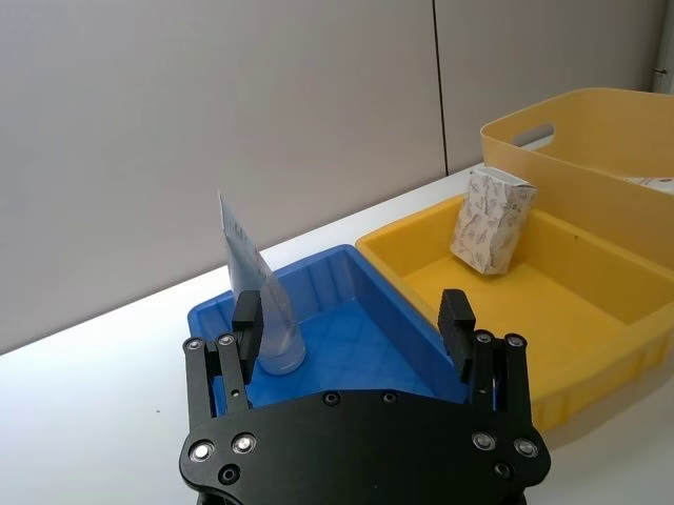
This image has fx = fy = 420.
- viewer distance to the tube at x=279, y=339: 0.32 m
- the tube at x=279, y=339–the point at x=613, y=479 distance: 0.24 m
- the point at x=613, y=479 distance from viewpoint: 0.26 m
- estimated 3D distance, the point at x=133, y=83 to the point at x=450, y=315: 0.38 m
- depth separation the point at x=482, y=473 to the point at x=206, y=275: 0.43 m
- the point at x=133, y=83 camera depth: 0.40 m
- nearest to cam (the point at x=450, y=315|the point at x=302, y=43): the point at x=450, y=315
